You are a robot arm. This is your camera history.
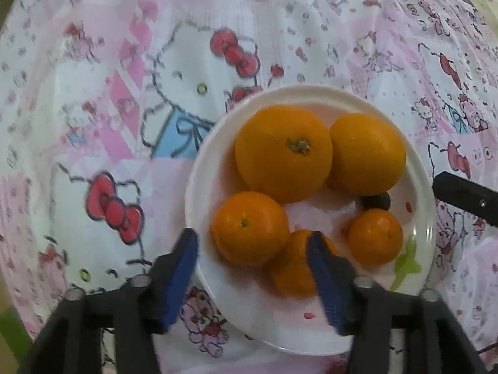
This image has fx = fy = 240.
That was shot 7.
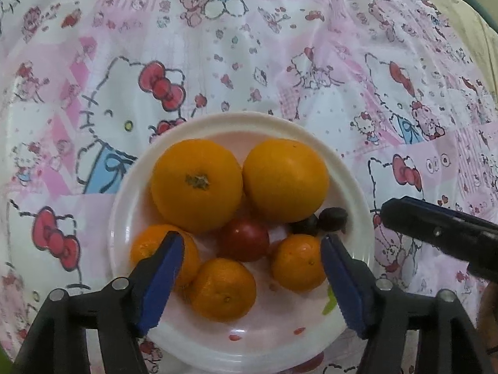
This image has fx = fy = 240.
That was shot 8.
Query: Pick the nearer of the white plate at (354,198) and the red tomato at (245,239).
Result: The red tomato.
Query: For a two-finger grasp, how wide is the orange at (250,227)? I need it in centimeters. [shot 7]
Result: 4.3 centimetres.
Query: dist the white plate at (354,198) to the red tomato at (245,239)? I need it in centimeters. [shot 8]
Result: 10.2 centimetres.
